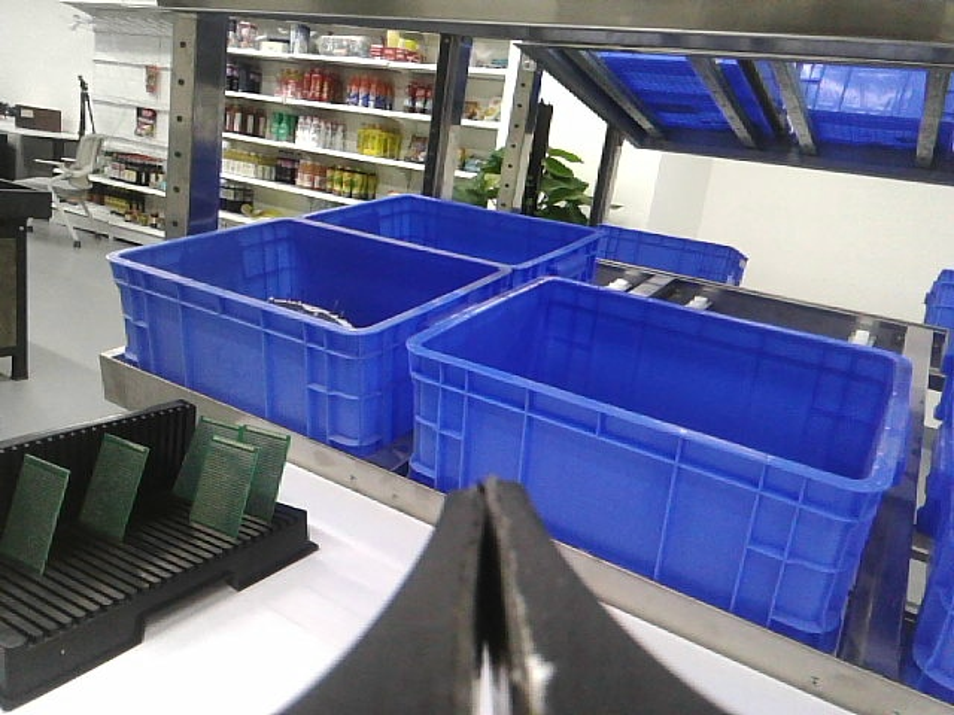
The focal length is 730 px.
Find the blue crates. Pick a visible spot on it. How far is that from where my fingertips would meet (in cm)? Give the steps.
Where the fingertips would meet: pixel (491, 542), depth ≈ 11.7 cm
Blue crates: pixel (656, 432), depth ≈ 59.6 cm
Forward = object depth − fingertip depth = 59.6 − 11.7 = 47.9 cm
Right of the fingertips ≈ 14.6 cm
Down from the fingertips ≈ 4.3 cm
Straight-line distance = √(forward² + right² + down²) = √(47.9² + 14.6² + 4.3²) = 50.3 cm
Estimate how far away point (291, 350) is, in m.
0.797
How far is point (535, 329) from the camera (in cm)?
94.8
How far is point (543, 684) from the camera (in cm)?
6.5
